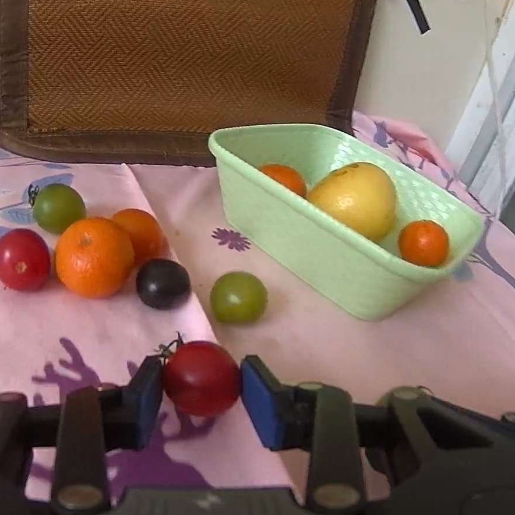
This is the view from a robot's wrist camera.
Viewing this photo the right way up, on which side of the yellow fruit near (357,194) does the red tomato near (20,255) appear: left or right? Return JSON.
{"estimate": "left"}
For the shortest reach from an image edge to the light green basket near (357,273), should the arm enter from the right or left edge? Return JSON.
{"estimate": "right"}
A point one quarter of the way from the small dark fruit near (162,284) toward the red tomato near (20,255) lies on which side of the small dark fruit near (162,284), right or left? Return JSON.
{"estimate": "left"}
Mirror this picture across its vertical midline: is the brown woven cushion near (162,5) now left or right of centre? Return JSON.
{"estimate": "right"}
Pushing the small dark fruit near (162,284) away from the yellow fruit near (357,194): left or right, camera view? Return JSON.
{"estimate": "left"}
